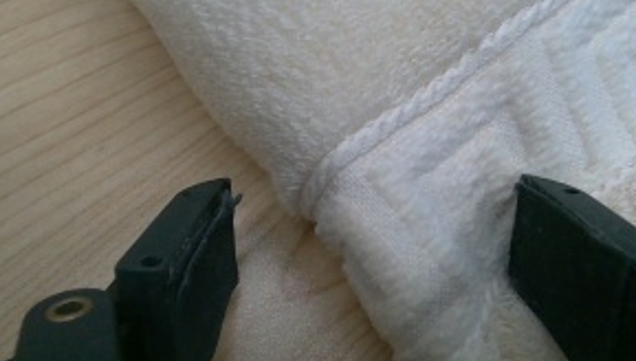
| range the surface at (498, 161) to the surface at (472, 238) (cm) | 1.8 |
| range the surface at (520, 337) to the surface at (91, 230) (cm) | 9.5 |
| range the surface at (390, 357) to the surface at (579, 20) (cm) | 9.3 |
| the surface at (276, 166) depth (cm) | 9.3 |
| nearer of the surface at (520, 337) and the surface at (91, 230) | surface at (520, 337) |
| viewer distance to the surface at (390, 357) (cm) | 10.3 |
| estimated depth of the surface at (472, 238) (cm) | 9.2 |
